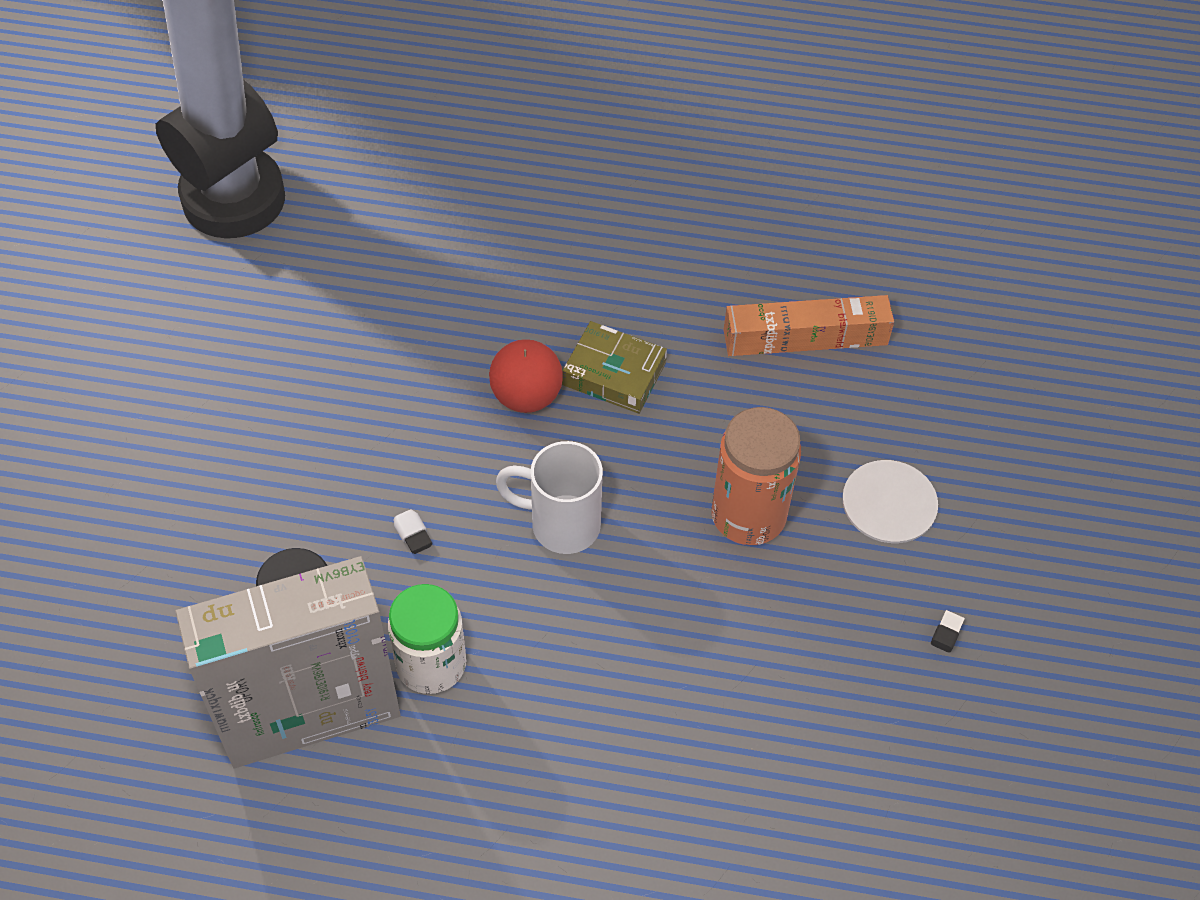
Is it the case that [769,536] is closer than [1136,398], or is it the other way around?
[769,536]

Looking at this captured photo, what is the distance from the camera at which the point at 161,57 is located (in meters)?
2.007

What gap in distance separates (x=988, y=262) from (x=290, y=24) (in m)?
0.898

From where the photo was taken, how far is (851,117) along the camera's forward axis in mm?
1973

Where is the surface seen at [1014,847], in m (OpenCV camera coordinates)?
(0.373, 0.358, 1.487)

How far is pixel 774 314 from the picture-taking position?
1.755 metres

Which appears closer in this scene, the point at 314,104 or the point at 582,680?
the point at 582,680

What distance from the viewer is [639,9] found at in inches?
81.40

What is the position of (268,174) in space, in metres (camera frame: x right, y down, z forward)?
(-0.374, -0.311, 1.861)

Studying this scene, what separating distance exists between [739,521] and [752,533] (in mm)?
23

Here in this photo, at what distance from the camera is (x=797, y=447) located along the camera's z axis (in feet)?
5.067

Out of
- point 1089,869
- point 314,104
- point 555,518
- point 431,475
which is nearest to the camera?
point 1089,869

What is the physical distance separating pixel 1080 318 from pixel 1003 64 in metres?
0.392

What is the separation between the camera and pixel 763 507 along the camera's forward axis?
1.584 metres

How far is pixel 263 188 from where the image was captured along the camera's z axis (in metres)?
1.850

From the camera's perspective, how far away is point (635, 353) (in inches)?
68.65

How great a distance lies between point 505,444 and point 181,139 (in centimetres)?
47.2

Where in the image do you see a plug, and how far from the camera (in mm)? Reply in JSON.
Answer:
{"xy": [412, 531], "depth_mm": 1639}
